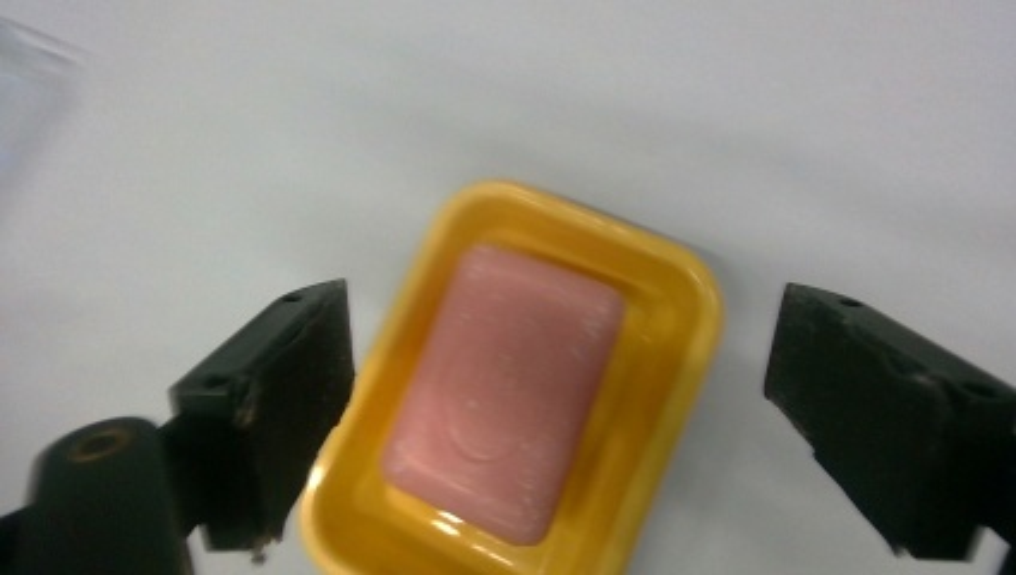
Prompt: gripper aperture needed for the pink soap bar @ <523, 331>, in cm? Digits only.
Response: 4.9

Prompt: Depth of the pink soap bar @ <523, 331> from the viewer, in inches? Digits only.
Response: 5.9

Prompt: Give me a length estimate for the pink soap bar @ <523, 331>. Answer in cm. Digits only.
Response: 7.6

